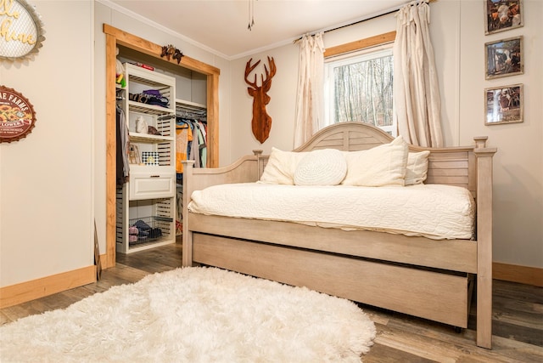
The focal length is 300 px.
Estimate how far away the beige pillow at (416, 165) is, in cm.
214.8
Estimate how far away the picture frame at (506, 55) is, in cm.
215.2
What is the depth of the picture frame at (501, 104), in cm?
215.0
